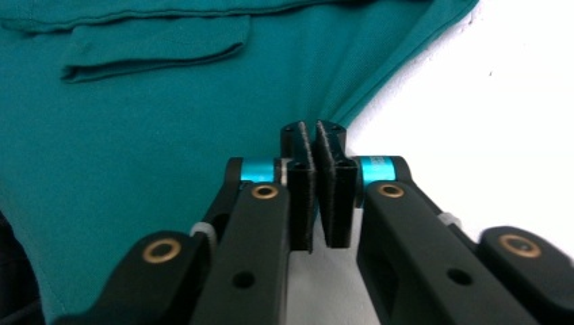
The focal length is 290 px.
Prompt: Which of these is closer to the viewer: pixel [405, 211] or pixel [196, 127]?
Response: Pixel [405, 211].

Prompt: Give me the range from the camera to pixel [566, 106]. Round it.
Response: Approx. 11 centimeters.

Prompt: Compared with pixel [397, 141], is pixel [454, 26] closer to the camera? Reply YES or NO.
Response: NO.

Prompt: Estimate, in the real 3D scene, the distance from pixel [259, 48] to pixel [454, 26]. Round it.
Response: Approx. 10 centimeters.

